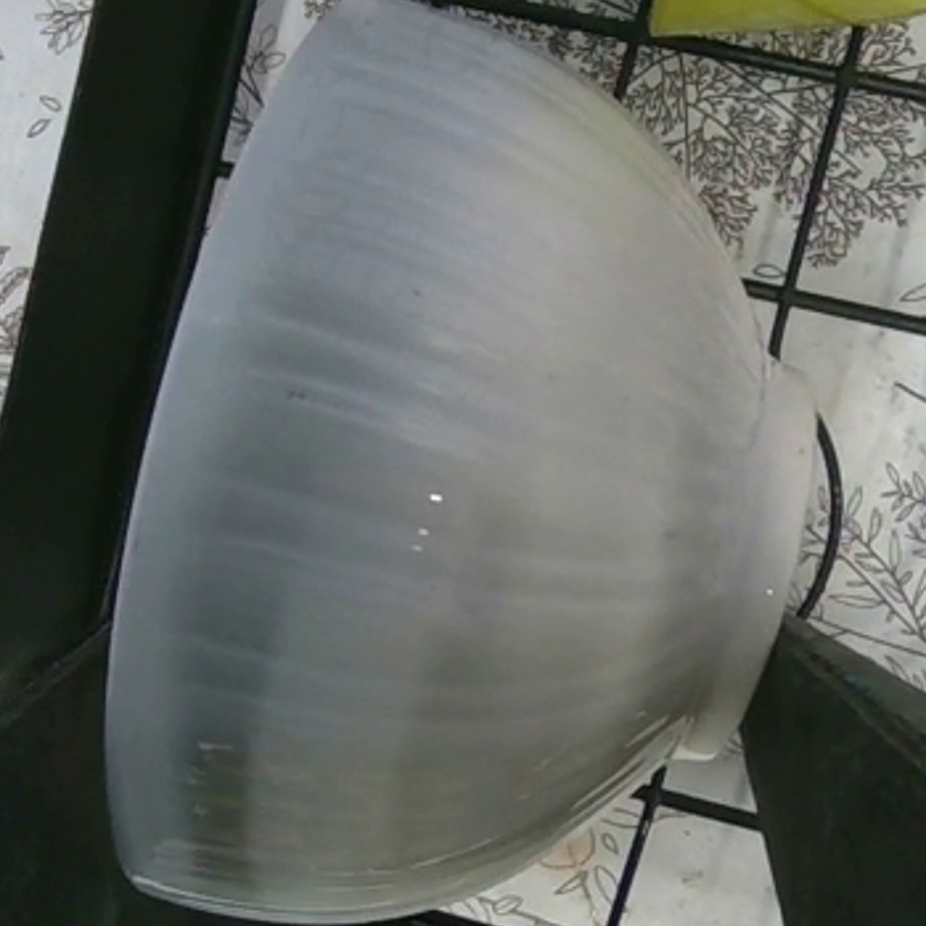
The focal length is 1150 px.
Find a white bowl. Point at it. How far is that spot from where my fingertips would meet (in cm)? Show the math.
Where the fingertips would meet: pixel (443, 635), depth ≈ 14.9 cm
White bowl: pixel (474, 488), depth ≈ 10.2 cm
Forward = object depth − fingertip depth = 10.2 − 14.9 = -4.7 cm
Right of the fingertips ≈ 0.3 cm
Down from the fingertips ≈ -1.9 cm
Straight-line distance = √(forward² + right² + down²) = √((-4.7)² + 0.3² + (-1.9)²) = 5.1 cm
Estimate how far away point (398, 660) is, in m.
0.10
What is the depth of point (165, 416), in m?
0.10
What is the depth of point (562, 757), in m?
0.11
